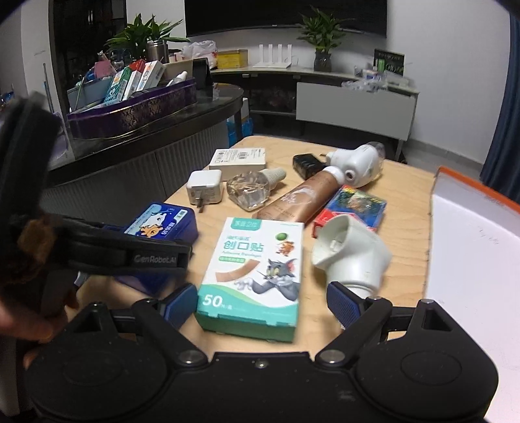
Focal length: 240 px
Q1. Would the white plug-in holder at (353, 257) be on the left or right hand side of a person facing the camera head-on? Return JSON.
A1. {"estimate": "left"}

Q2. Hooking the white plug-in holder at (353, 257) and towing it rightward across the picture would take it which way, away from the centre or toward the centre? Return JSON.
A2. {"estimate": "away from the centre"}

